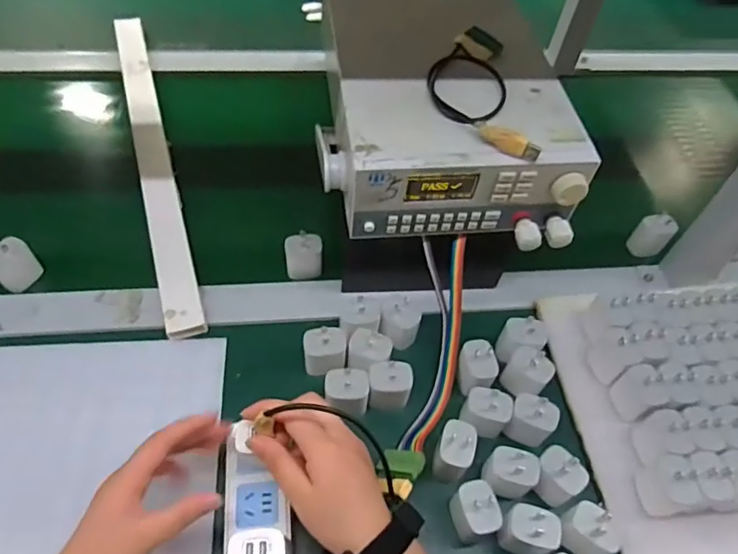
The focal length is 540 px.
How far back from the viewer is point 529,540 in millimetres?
428

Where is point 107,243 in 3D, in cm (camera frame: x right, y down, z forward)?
(-55.7, -7.1, 115.4)

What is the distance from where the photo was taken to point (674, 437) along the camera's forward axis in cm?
47.1

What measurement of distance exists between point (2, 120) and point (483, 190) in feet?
2.985

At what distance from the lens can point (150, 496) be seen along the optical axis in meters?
0.445

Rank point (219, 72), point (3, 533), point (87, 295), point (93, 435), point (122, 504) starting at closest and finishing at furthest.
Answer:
point (122, 504) → point (3, 533) → point (93, 435) → point (87, 295) → point (219, 72)

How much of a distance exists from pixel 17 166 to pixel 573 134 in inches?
39.13

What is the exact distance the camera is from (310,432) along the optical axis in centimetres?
40.6

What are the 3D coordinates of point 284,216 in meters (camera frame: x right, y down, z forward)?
(-0.136, -0.097, 0.868)

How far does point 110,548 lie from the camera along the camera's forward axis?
37.1 centimetres

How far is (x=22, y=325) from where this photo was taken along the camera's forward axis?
56.3 cm

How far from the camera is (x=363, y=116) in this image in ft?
1.558

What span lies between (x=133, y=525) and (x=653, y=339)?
0.479 m

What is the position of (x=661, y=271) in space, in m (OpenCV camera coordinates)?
(0.346, -0.006, 0.642)

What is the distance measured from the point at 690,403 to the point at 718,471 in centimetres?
6.8

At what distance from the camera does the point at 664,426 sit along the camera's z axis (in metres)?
0.477

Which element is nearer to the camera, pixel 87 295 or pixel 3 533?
pixel 3 533

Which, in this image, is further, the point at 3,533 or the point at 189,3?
the point at 189,3

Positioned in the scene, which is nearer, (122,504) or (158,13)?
(122,504)

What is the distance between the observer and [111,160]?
3.634 feet

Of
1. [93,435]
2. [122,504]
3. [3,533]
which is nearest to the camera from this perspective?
[122,504]

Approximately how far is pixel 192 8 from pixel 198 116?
577 millimetres

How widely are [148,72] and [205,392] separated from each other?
0.517 meters
